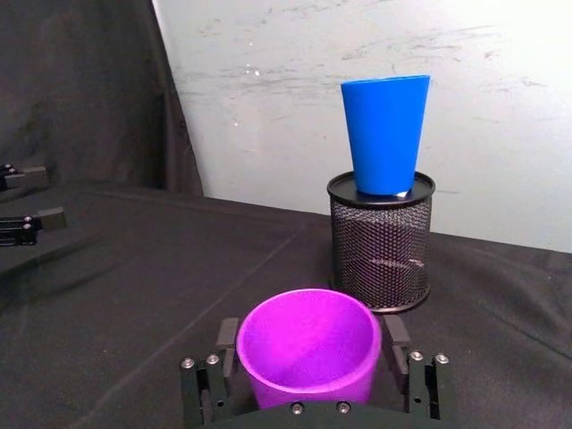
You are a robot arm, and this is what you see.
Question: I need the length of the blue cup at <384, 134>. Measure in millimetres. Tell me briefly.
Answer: 84 mm.

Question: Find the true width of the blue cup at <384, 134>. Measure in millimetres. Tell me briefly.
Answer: Just about 51 mm.

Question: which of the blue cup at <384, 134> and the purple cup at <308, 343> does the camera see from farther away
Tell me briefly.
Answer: Looks like the blue cup.

